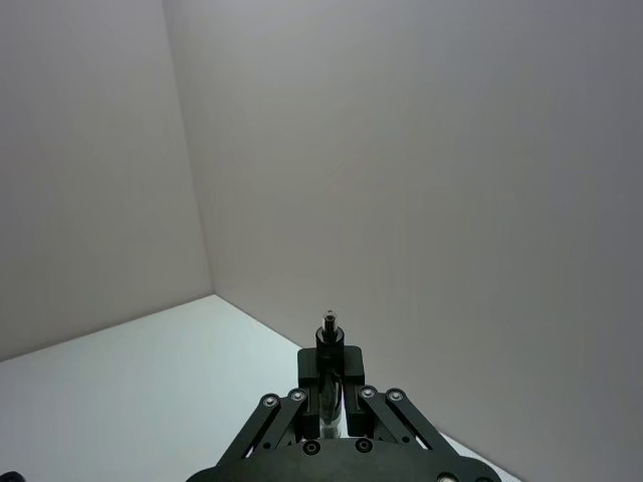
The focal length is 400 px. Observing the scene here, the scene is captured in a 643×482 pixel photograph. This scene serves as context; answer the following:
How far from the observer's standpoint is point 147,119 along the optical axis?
712 mm

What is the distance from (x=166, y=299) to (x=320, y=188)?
496 millimetres

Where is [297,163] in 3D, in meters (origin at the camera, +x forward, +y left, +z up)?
(0.526, 0.034, 0.104)

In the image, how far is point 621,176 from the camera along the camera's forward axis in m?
0.256

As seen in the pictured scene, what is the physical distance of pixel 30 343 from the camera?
0.693m

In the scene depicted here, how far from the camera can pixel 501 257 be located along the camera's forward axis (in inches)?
13.44

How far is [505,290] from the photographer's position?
0.347 m

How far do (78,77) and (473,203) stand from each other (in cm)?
63.0

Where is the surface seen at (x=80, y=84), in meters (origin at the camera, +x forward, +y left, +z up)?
(0.625, 0.388, 0.250)

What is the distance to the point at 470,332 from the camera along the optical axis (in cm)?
39.1

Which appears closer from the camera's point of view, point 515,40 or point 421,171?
point 515,40

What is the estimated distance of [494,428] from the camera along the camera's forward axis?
0.399m

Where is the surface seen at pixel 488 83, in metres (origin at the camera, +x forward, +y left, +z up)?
(0.305, -0.129, 0.123)

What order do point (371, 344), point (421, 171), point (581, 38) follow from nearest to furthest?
1. point (581, 38)
2. point (421, 171)
3. point (371, 344)

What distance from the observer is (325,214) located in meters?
0.515

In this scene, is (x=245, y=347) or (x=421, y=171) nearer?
(x=421, y=171)

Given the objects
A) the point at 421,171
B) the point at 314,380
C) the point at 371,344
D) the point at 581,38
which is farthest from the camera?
the point at 371,344

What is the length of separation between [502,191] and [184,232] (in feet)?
2.157

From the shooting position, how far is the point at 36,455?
0.492 m

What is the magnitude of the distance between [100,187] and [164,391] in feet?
1.201

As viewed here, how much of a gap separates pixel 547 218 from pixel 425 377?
0.802 ft

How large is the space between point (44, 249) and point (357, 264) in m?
0.530

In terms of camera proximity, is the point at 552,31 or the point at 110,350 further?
the point at 110,350
